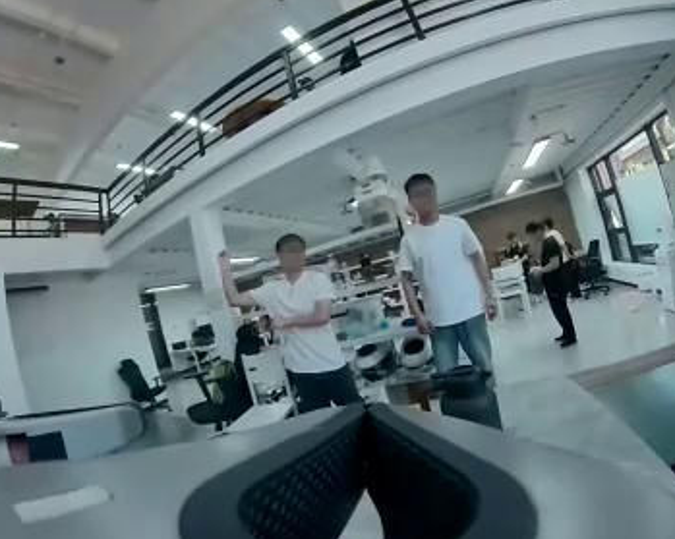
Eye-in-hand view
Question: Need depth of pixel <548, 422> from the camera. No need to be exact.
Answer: Approximately 58cm.

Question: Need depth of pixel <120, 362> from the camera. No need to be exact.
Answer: Approximately 485cm.

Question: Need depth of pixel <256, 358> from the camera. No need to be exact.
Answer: Approximately 225cm.

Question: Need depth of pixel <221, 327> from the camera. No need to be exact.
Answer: Approximately 291cm.

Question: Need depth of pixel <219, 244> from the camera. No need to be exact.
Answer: Approximately 309cm.

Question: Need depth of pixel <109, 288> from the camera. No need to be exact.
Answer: Approximately 499cm.

